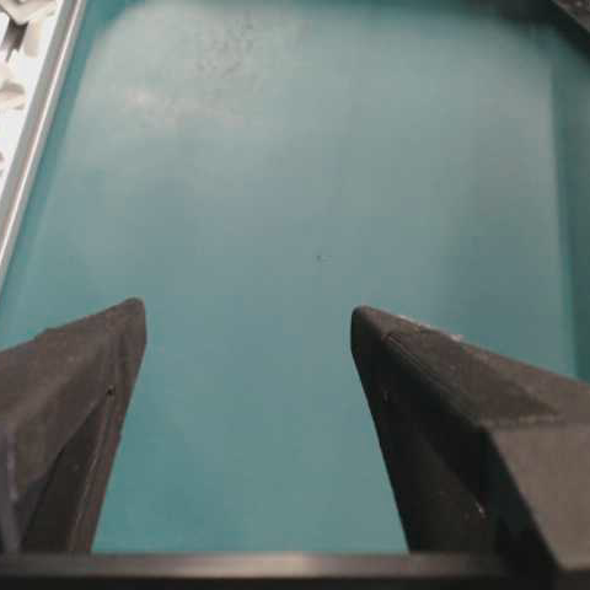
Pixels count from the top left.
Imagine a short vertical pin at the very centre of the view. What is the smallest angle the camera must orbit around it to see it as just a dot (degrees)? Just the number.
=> 27
